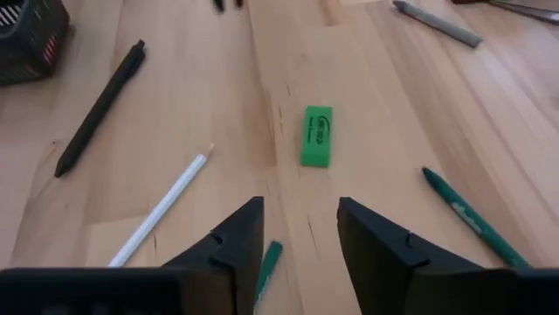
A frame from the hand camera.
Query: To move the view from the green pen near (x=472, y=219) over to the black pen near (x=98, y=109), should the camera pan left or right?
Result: Left
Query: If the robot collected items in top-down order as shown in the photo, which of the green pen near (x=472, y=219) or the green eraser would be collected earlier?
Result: The green eraser
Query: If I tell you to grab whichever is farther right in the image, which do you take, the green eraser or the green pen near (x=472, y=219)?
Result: The green pen
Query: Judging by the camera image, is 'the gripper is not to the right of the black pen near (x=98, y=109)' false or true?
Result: False
